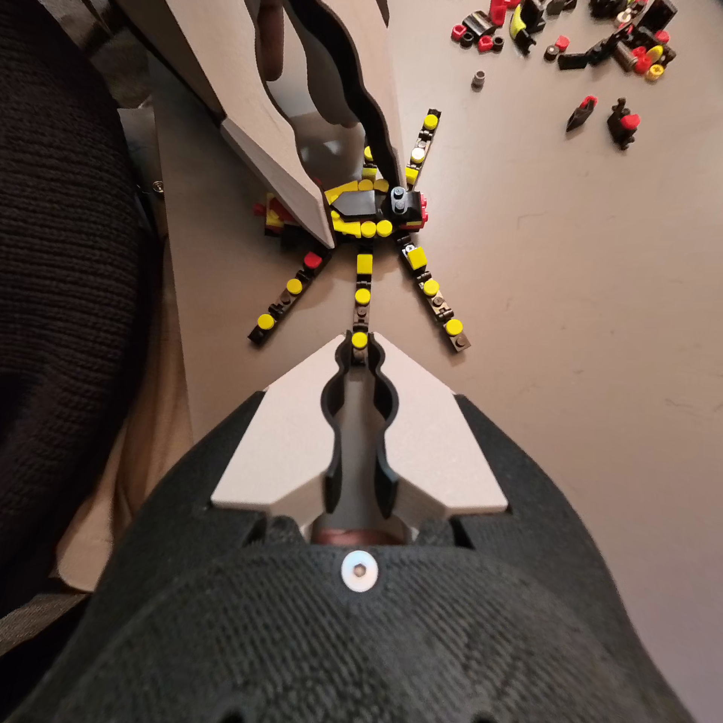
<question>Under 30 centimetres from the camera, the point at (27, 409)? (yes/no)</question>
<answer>yes</answer>
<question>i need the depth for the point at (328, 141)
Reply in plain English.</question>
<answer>In this image, the depth of the point at (328, 141) is roughly 18.6 centimetres.</answer>
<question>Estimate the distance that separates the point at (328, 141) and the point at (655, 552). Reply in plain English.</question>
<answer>A straight line from the point at (328, 141) to the point at (655, 552) would be 27.9 centimetres long.</answer>
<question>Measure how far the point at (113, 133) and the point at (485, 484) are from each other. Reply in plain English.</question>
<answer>In the real scene, the point at (113, 133) and the point at (485, 484) are separated by 25.6 centimetres, point to point.</answer>
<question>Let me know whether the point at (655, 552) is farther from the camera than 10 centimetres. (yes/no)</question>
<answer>yes</answer>
